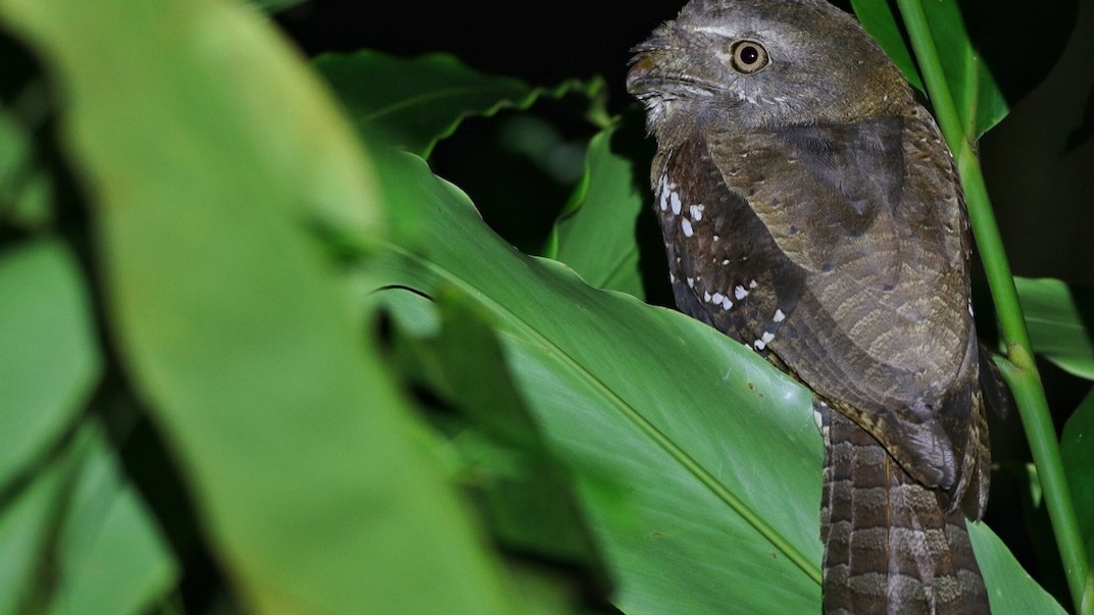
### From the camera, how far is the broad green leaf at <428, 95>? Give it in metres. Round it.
0.81

